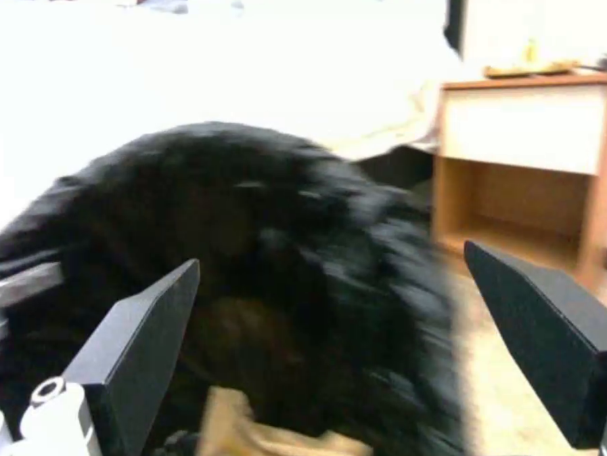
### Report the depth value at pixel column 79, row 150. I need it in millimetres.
442

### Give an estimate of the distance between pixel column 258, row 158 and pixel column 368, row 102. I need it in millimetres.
653

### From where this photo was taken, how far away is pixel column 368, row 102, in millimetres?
820

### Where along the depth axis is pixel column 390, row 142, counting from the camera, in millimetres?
910

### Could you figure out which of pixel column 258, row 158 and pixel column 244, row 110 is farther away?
pixel column 244, row 110

